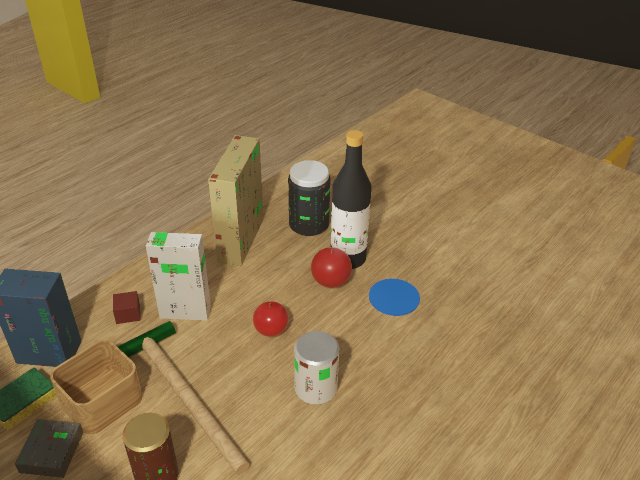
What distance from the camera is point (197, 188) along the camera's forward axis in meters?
2.77

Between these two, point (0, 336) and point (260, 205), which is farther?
point (0, 336)

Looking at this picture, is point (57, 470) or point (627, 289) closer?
point (57, 470)

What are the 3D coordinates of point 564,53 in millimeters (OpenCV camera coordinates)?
(1334, -1018, 3762)

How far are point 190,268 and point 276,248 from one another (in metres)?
0.29

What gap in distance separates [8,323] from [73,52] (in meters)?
2.26

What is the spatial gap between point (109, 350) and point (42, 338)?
11.4 cm

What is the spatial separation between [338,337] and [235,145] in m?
0.44

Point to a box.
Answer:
[236,199]

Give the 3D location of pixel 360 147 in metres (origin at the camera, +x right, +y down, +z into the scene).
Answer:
(0.075, -0.171, 1.277)

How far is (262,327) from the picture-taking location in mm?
1253

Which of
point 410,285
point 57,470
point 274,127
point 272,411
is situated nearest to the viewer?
point 57,470

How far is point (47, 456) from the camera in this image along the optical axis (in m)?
1.06

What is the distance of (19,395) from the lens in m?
1.14

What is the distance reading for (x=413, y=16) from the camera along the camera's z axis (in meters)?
4.02

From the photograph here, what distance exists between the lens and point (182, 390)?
3.806ft

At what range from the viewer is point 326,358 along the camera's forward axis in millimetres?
1108

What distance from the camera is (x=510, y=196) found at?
1.64 meters
